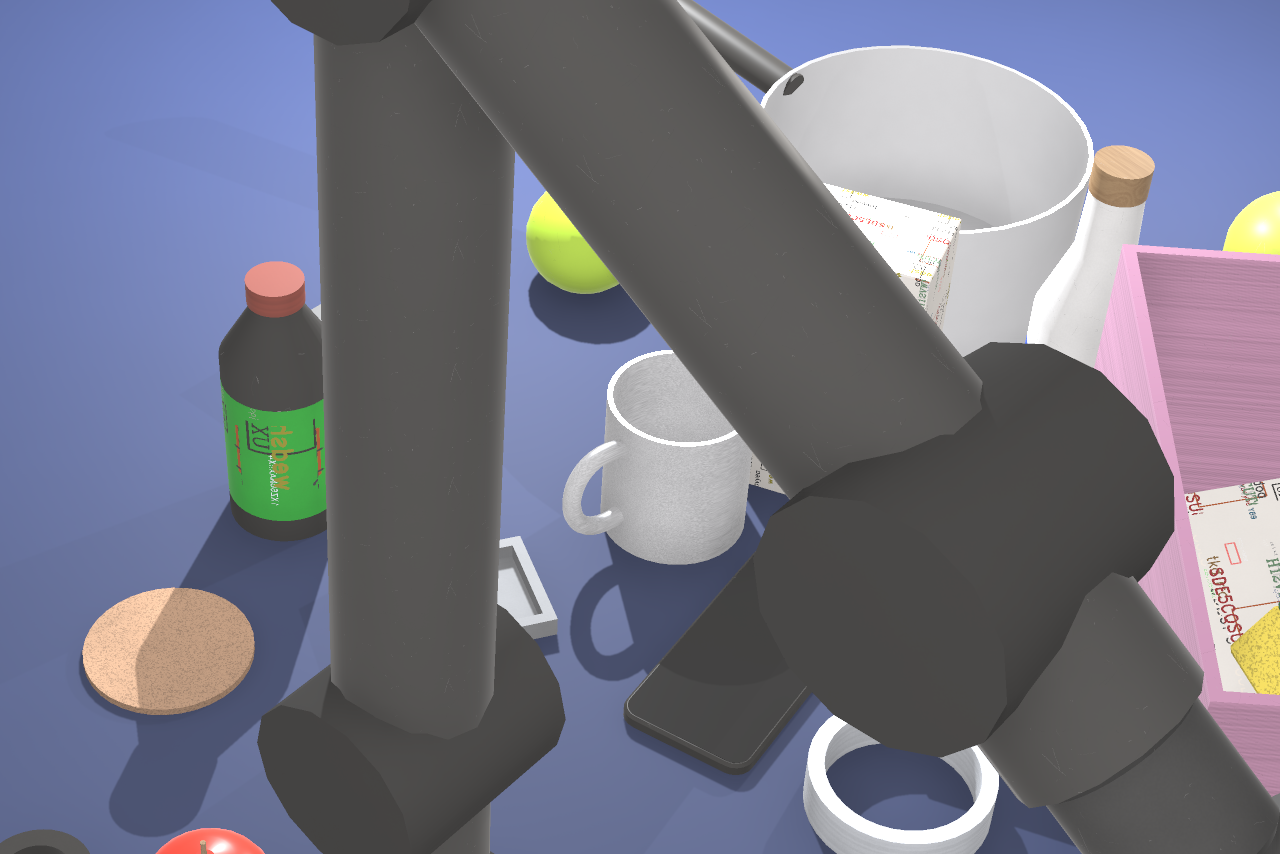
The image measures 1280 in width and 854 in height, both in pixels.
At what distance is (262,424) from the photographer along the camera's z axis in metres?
1.21

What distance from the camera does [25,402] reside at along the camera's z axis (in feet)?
4.38

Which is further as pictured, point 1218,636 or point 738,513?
point 738,513

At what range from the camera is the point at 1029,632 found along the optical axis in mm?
624

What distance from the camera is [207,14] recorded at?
166.6cm

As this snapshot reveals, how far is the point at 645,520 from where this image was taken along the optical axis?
4.091 ft

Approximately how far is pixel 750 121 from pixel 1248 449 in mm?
619

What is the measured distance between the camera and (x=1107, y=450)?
25.76 inches

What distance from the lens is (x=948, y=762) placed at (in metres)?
1.16

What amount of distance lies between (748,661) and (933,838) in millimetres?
150

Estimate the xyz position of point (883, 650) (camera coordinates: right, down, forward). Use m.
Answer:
(0.067, 0.062, 0.647)

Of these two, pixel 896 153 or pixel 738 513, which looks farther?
pixel 896 153

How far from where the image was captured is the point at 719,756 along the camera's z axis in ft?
3.77

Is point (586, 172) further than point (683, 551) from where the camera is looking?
No

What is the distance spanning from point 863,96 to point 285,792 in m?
0.70

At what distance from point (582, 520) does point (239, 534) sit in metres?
0.19

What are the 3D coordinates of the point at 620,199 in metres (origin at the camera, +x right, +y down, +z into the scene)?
(-0.005, -0.064, 0.657)

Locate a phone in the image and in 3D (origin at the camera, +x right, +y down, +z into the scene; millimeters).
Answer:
(720, 684), at (41, 130, 1186)
